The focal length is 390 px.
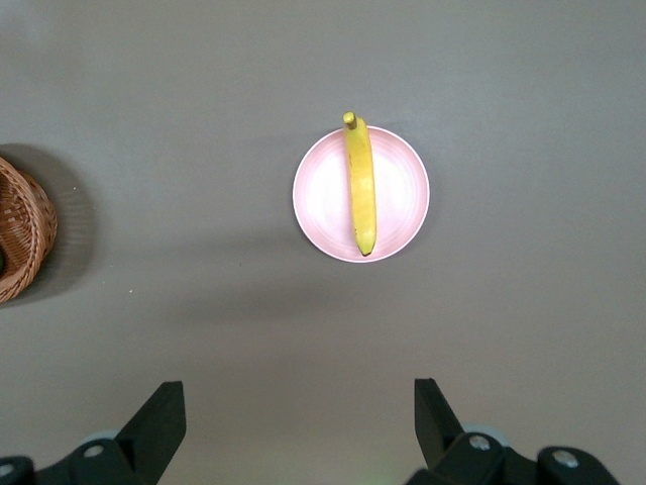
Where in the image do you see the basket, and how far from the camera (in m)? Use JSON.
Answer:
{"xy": [22, 243], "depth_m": 0.591}

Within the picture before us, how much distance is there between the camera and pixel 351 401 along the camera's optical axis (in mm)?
639

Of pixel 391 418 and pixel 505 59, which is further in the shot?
pixel 391 418

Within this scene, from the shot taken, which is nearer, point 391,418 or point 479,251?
point 479,251

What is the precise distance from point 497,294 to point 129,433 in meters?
0.580

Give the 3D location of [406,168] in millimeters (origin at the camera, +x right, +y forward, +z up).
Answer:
(116, 564, 110)

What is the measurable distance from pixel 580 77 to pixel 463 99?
0.162 metres

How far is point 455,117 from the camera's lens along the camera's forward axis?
56.0cm

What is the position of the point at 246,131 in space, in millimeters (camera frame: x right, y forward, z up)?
(-118, 582, 167)

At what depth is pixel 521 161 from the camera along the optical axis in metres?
0.563

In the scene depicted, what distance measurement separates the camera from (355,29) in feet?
1.803

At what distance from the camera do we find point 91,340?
650mm

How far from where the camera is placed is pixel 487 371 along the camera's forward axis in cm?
61.7

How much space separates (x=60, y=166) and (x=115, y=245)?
0.148m

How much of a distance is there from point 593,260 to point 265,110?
535 millimetres

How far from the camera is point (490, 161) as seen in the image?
56.6 centimetres

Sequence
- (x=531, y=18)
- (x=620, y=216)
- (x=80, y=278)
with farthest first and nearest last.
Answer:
(x=80, y=278), (x=620, y=216), (x=531, y=18)

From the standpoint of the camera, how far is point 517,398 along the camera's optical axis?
2.038ft
